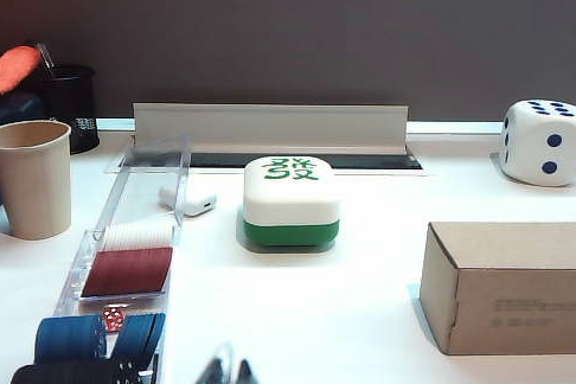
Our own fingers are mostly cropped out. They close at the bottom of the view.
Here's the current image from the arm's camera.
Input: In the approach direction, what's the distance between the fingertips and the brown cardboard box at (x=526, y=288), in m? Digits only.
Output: 0.201
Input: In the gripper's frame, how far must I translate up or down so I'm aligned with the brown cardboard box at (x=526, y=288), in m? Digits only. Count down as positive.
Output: 0.156
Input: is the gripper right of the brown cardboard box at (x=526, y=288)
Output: no
